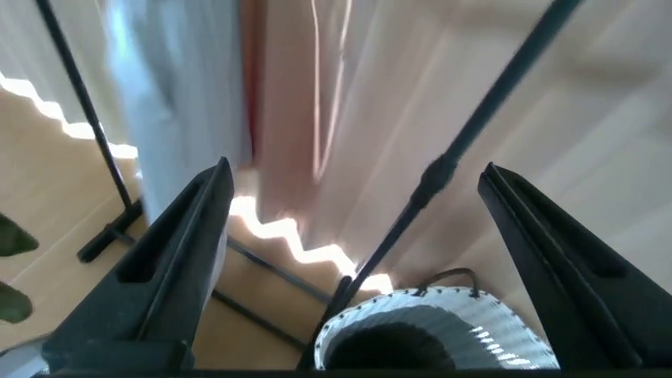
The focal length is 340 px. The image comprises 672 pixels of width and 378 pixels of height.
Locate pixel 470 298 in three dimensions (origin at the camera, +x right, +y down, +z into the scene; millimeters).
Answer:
(298, 233, 740)

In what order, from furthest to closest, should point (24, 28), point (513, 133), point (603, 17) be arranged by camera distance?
point (24, 28) > point (513, 133) > point (603, 17)

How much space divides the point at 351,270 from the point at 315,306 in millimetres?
155

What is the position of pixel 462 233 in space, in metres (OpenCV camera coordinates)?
(0.286, 0.092, 0.757)

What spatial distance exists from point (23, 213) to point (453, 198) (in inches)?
46.93

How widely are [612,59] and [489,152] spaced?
0.204 metres

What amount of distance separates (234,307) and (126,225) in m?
0.423

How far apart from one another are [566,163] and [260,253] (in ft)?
2.853

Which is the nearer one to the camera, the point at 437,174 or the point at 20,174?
the point at 437,174

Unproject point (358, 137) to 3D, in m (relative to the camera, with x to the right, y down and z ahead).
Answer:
(0.047, -0.107, 0.659)

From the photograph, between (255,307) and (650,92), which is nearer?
(650,92)

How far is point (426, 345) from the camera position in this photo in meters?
0.905

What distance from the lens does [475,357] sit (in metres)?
0.818

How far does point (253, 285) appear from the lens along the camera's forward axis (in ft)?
3.432

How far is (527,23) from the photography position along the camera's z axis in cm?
41.3

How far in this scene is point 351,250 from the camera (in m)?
1.003

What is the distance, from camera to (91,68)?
0.804m

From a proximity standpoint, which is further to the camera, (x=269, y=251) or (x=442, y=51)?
(x=269, y=251)

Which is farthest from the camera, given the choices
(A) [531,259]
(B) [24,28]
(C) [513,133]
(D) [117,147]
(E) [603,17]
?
(D) [117,147]

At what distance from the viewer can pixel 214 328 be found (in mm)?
964

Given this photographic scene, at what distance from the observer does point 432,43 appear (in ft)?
1.551

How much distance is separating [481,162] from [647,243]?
340 mm

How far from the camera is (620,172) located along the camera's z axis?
20.79 inches
